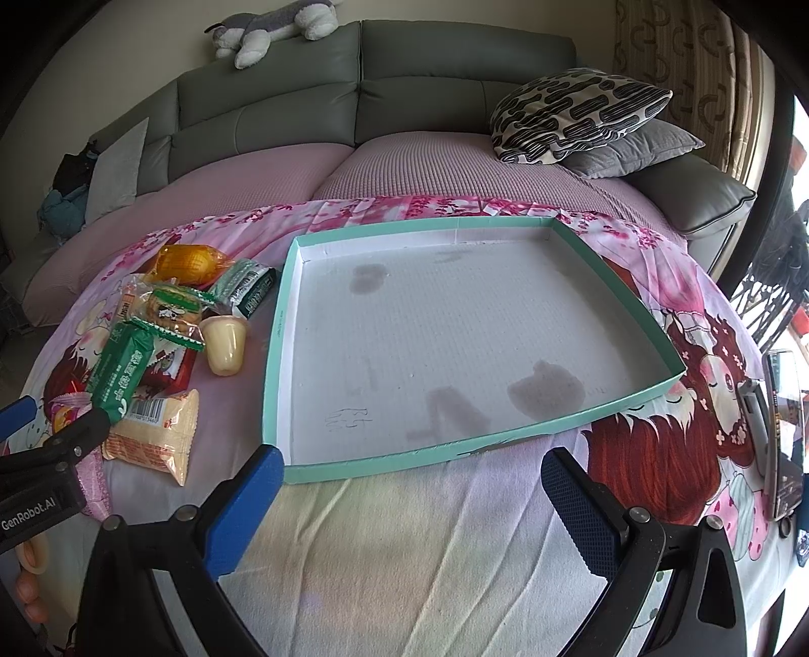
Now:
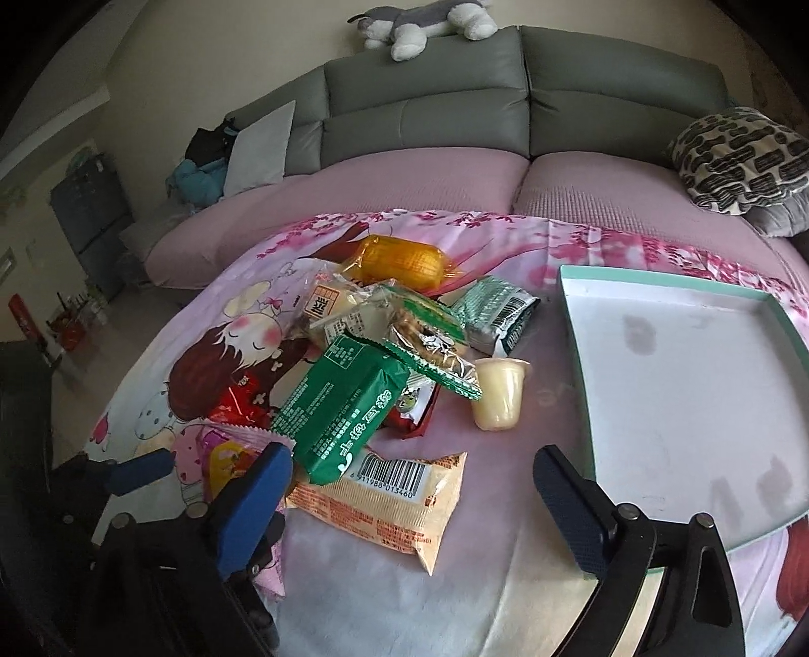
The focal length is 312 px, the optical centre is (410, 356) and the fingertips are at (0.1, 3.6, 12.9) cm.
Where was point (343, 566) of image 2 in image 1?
[139, 493]
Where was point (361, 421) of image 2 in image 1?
[124, 374]
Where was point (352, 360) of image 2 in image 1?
[120, 336]
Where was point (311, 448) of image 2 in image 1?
[98, 396]
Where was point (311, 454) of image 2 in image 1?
[98, 399]
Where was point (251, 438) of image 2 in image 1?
[74, 401]
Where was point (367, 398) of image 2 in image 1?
[125, 357]
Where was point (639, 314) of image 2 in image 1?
[376, 261]
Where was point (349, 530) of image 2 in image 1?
[137, 462]
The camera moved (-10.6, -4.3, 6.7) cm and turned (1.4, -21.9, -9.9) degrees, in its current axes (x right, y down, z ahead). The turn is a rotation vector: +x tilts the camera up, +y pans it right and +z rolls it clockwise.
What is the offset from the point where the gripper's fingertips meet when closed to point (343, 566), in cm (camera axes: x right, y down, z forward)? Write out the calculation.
Same point in image 1: (139, 493)
Lens distortion: too large to triangulate
Estimated depth: about 14.2 cm
Right of the camera: about -3.7 cm
Down from the camera: about 11.6 cm
From the fingertips = (right, down, depth) - fingertips = (-3.7, 11.6, 14.2) - (0.1, 3.6, 12.9) = (-3.8, 8.0, 1.3) cm
Between the fingers? no
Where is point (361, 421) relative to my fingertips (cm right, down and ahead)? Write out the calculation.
Same point in image 1: (124, 374)
Lens distortion: too large to triangulate
Estimated depth: about 14.5 cm
Right of the camera = (x - centre x) * depth / focal length = (361 - 410) * 14.5 / 312 = -2.3 cm
Down from the camera = (y - centre y) * depth / focal length = (421 - 356) * 14.5 / 312 = 3.0 cm
From the fingertips = (right, down, depth) - fingertips = (-2.3, 3.0, 14.5) - (0.1, 3.6, 12.9) = (-2.4, -0.6, 1.6) cm
Between the fingers? no
